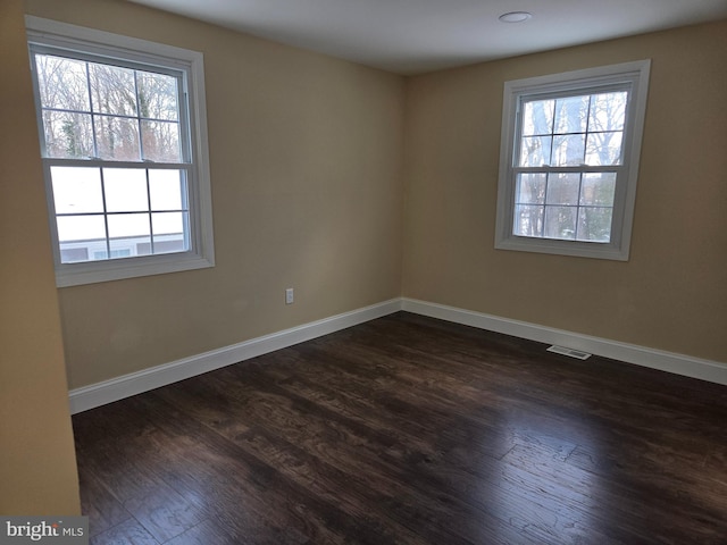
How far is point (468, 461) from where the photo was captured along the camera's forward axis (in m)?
2.29

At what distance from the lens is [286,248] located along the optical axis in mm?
3777

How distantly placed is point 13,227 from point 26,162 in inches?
6.6

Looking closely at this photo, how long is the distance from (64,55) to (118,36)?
318 mm

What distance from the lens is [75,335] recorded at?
2691mm

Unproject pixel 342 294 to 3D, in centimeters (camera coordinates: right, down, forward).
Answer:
(-20, 21, 437)

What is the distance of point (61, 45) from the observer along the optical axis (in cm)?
246

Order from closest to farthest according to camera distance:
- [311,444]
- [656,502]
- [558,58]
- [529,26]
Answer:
[656,502]
[311,444]
[529,26]
[558,58]

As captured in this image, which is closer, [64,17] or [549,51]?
[64,17]

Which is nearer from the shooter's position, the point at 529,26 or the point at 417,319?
the point at 529,26

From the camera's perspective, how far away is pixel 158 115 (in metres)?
2.93

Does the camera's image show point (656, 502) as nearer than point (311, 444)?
Yes

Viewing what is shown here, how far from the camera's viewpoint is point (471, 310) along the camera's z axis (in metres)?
4.49

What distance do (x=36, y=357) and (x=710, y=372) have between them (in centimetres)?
393

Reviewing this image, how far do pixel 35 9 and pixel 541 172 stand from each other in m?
3.58

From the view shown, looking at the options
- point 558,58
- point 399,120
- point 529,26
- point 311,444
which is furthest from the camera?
point 399,120

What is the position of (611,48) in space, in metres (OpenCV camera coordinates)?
(1.84, -1.66, 3.37)

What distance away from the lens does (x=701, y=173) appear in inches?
123

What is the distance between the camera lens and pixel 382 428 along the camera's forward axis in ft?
8.52

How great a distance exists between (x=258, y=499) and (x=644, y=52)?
3768mm

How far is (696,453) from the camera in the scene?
237cm

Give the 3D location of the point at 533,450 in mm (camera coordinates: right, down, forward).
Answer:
(897, 939, 2400)

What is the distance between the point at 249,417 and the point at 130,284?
114 cm
